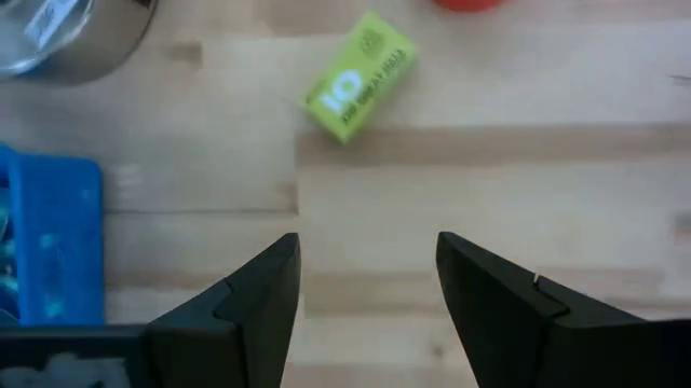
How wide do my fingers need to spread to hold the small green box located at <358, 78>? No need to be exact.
1 in
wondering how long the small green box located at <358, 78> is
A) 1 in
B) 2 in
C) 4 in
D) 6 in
B
